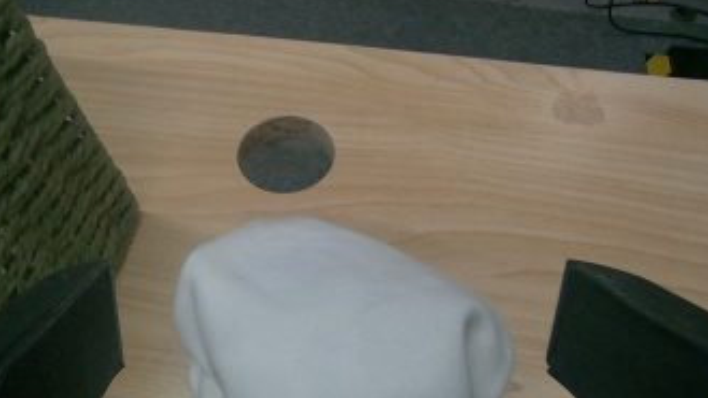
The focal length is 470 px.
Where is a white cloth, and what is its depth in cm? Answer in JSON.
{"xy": [351, 351], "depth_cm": 11.5}
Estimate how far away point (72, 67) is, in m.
0.28
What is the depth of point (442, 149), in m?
0.24
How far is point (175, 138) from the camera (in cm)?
24.9
